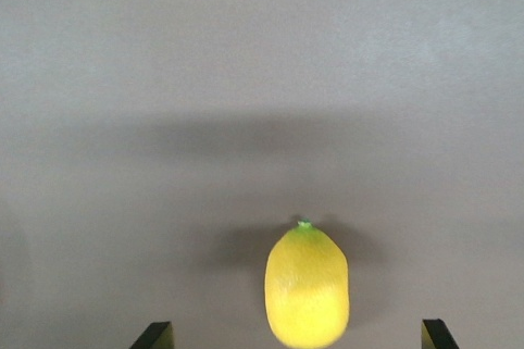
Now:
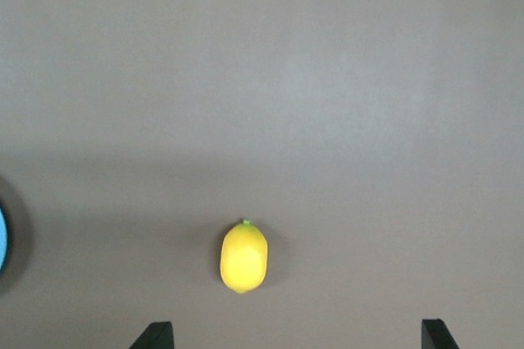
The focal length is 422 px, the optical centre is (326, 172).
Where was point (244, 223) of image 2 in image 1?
[300, 227]
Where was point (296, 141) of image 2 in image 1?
[383, 62]
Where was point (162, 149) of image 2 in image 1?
[149, 107]
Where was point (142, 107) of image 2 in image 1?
[104, 35]
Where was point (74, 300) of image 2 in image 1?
out of view
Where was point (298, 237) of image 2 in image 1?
[404, 240]
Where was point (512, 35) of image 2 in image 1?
out of view
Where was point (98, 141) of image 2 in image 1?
[48, 106]
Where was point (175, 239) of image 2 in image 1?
[195, 256]
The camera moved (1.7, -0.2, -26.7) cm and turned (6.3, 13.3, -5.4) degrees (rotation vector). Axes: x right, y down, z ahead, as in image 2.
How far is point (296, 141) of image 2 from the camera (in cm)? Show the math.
Match in image 1: (383, 62)
Lens distortion: small
Corrected for the turn = (383, 62) rotated by (-6.3, -13.3, 5.4) degrees = (292, 112)
Shift in y = 112 - 141 = -29 px
Pixels from centre = 112 - 172 = -60 px
Depth = (focal length * move down - pixels from centre * move ahead) / shift = (422 * (-0.2) - (-60) * (-26.7)) / (-29) = (-84.4 - 1602) / (-29) = -1686.4 / (-29) = 58.2 cm
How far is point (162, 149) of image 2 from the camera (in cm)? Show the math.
Match in image 1: (149, 107)
Lens distortion: small
Corrected for the turn = (149, 107) rotated by (-6.3, -13.3, 5.4) degrees = (29, 125)
Shift in x = 29 - 162 = -133 px
Pixels from centre = 29 - 326 = -297 px
Depth = (focal length * move right - pixels from centre * move ahead) / shift = (422 * 1.7 - (-297) * (-26.7)) / (-133) = (717.4 - 7929.9) / (-133) = -7212.5 / (-133) = 54.2 cm
